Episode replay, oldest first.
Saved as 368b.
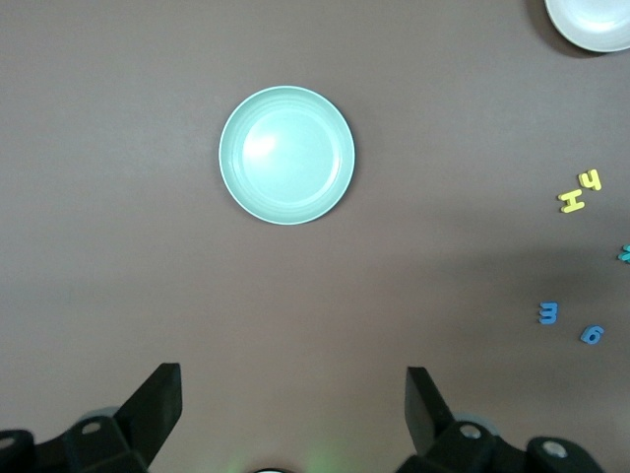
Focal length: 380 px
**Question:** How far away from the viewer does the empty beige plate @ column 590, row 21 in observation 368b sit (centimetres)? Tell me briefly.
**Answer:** About 53.8 cm.

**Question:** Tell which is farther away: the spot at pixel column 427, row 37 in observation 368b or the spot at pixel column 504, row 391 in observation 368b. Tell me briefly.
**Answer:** I think the spot at pixel column 504, row 391 in observation 368b.

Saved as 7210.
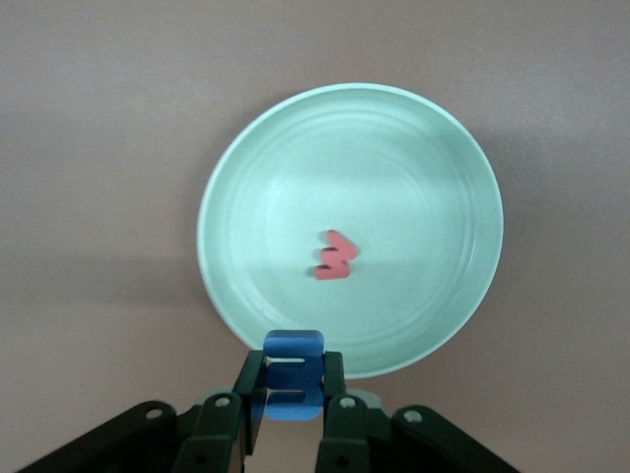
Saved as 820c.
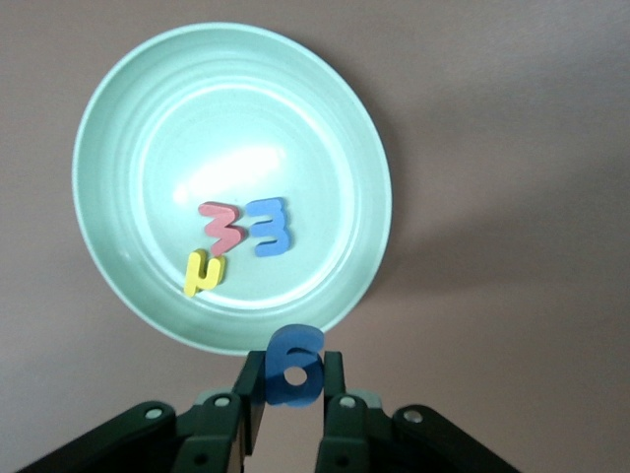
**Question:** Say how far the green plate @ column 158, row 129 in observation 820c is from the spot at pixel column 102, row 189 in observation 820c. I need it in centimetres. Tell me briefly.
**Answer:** About 5.5 cm, straight-line.

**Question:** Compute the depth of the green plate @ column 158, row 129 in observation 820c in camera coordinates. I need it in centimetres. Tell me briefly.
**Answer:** It's 24.4 cm away.

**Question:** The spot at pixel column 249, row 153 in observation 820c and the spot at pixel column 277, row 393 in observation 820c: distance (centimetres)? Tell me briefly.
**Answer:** It's about 15.0 cm.

